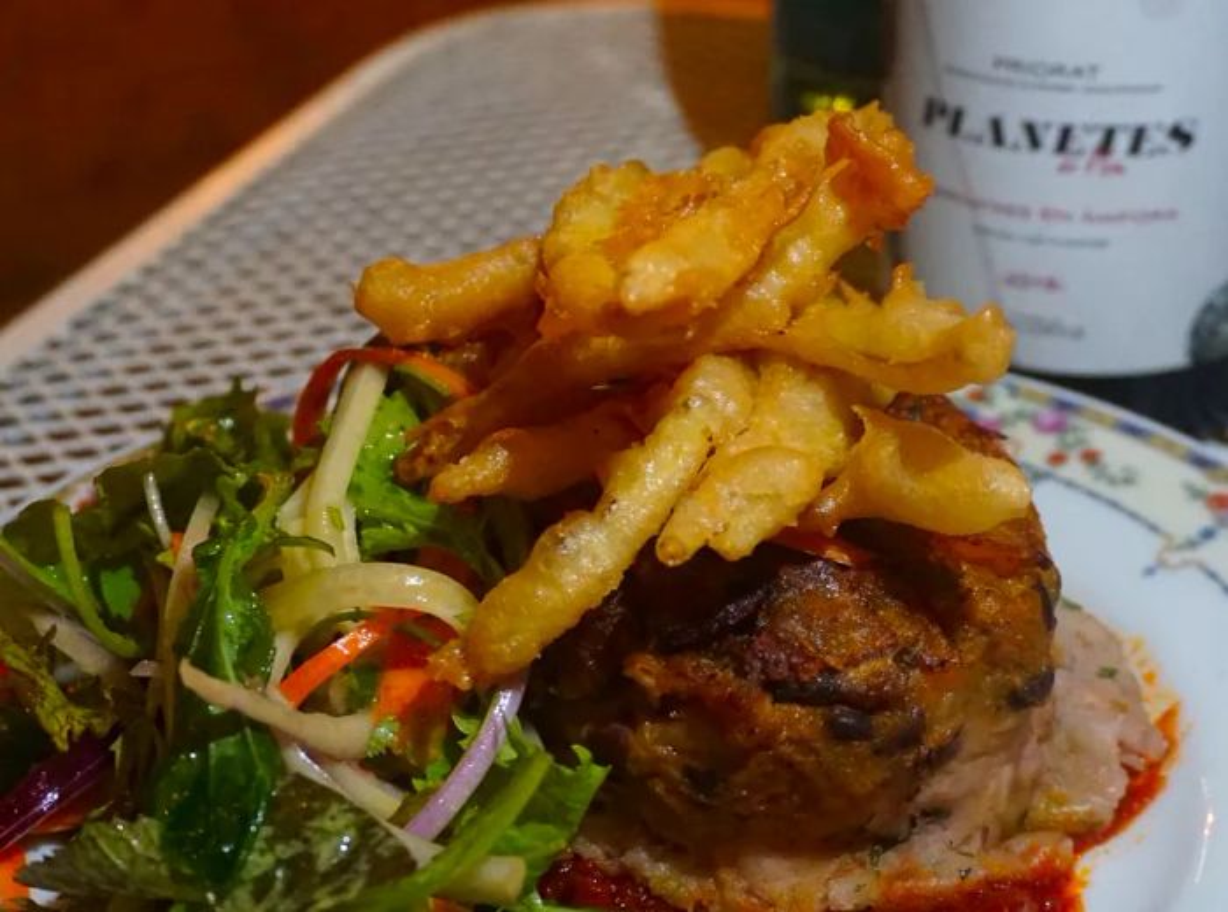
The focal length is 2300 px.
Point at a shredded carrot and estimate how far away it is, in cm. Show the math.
Pixel: (367, 356)
Edges: (295, 406), (462, 374)
Span in the image = sqrt((462 - 295)^2 + (406 - 374)^2) = 170 px
True span: about 3.0 cm
Depth = focal length * true span / span in the image = 2300 * 3.0 / 170 = 40.6 cm
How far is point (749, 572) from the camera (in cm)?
35.3
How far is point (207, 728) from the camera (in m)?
0.34
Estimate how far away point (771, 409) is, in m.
0.34
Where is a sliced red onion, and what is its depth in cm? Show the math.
Pixel: (471, 763)
Edges: (423, 837), (525, 676)
Span in the image = sqrt((525 - 423)^2 + (837 - 676)^2) = 191 px
True span: about 2.9 cm
Depth = focal length * true span / span in the image = 2300 * 2.9 / 191 = 34.9 cm
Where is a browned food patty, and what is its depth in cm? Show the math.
Pixel: (804, 676)
Edges: (546, 739), (1056, 591)
Span in the image = sqrt((1056 - 546)^2 + (739 - 591)^2) = 531 px
True span: about 8.1 cm
Depth = focal length * true span / span in the image = 2300 * 8.1 / 531 = 35.1 cm
